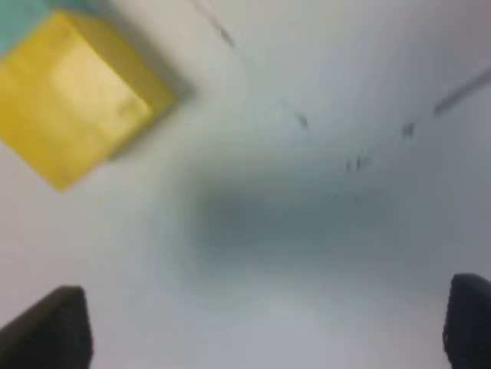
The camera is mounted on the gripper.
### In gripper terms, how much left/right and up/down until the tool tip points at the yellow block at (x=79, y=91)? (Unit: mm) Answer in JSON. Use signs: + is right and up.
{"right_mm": -52, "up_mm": 48}

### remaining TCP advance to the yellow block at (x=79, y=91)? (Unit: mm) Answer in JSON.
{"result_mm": 37}

